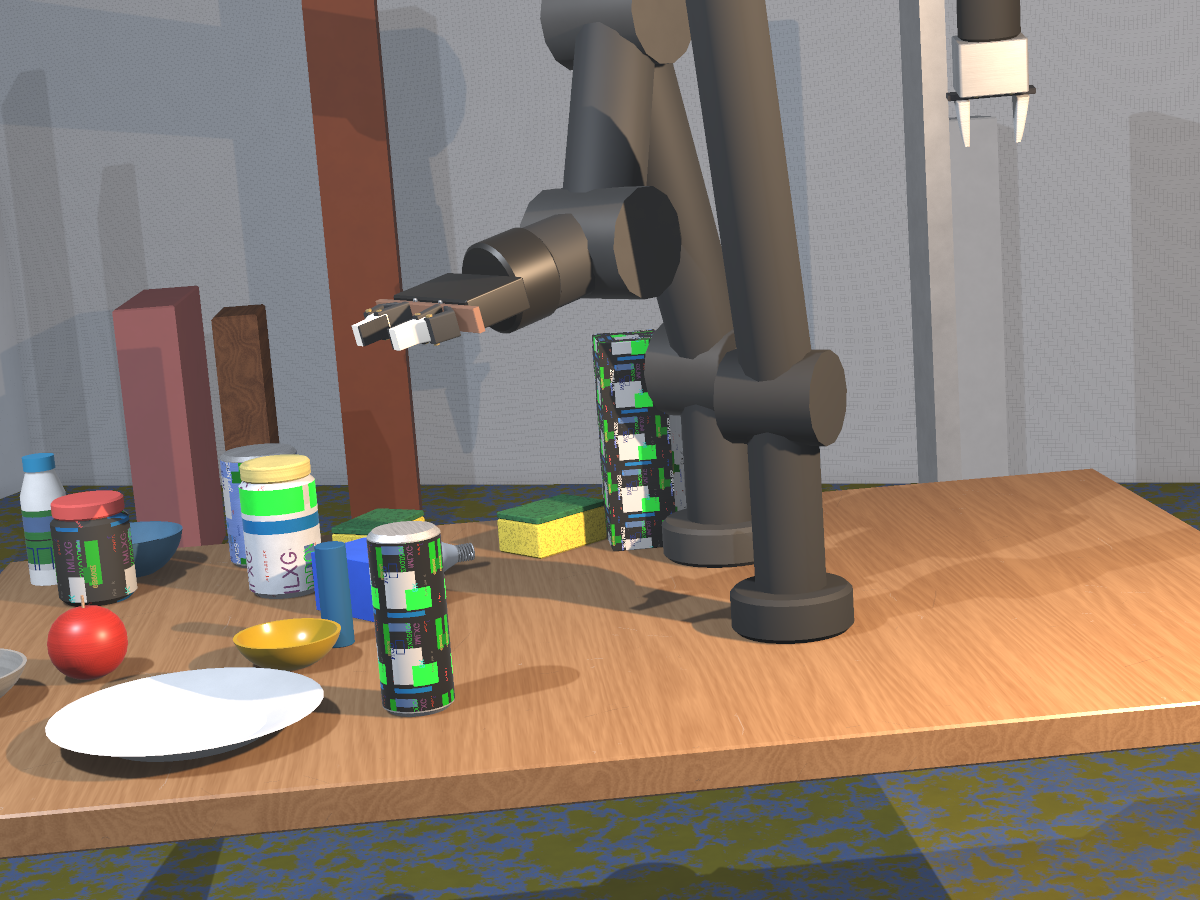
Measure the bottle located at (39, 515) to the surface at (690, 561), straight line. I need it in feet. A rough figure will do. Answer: The 3D distance between the bottle located at (39, 515) and the surface at (690, 561) comes to 2 ft.
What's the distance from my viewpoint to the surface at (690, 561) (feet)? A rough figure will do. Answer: The distance from the camera to the surface at (690, 561) is 6 ft.
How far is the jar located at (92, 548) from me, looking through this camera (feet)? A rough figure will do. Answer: The estimated depth of the jar located at (92, 548) from the camera is 6 ft.
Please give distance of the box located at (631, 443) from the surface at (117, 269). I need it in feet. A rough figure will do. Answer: In the real scene, the box located at (631, 443) and the surface at (117, 269) are separated by 13 ft, point to point.
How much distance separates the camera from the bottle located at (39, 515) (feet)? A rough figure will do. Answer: The picture puts the bottle located at (39, 515) at a depth of 6 ft.
